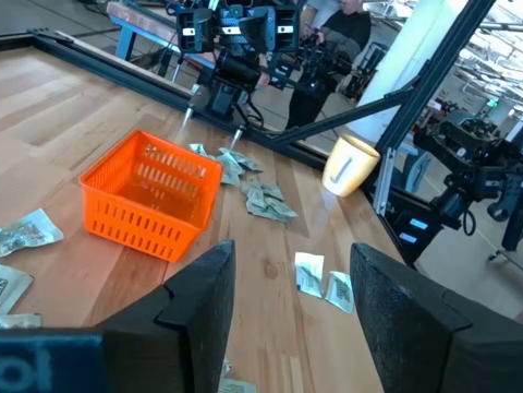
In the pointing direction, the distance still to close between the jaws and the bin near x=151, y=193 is 30 cm.
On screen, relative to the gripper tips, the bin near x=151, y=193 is higher.
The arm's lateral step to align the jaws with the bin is 15 cm to the left.
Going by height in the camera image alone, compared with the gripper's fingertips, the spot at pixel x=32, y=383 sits lower.
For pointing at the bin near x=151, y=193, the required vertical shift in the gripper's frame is down.
